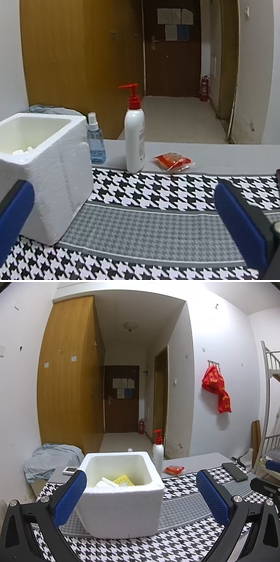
From the camera, how far is the cloth located at (158, 231)?
[A] 0.193 m
[B] 0.337 m
[B] 0.337 m
From the camera's point of view, is the red packet located at (172, 161) more than 0.23 m away?
[A] Yes
[B] No
[A] Yes
How far does the camera sit from the spot at (207, 154)?
[A] 0.122 m
[B] 0.564 m
[C] 0.262 m
[D] 0.057 m
[B] 0.564 m
Camera distance of the blue spray bottle located at (95, 140)?
[A] 0.320 m
[B] 0.122 m
[C] 0.518 m
[D] 0.198 m
[C] 0.518 m
If you measured straight from the spot at (188, 199) to the red packet located at (172, 161) with a ruler, what would you get?
[A] 0.112 m
[B] 0.053 m
[A] 0.112 m
Which is more close to camera, the spot at (185, 37) or the red-capped pump bottle located at (134, 136)?
[A] the red-capped pump bottle located at (134, 136)
[B] the spot at (185, 37)
[A] the red-capped pump bottle located at (134, 136)
